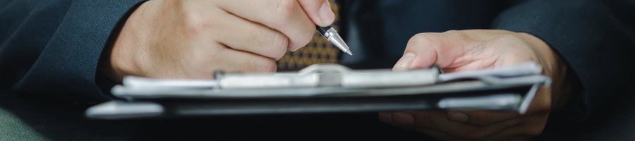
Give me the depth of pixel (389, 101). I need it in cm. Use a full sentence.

The camera sees pixel (389, 101) at a depth of 27.3 centimeters.

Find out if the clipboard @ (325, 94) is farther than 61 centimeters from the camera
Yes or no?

No.

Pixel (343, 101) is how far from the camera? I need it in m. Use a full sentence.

The camera sees pixel (343, 101) at a depth of 0.273 meters.

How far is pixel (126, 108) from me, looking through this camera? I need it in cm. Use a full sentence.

The distance between the lens and pixel (126, 108) is 27.1 centimeters.

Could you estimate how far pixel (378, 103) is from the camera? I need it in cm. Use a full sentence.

The distance between the lens and pixel (378, 103) is 27.3 centimeters.

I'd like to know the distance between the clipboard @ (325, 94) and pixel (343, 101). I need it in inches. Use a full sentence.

Pixel (343, 101) lies at a distance from the clipboard @ (325, 94) of about 0.7 inches.

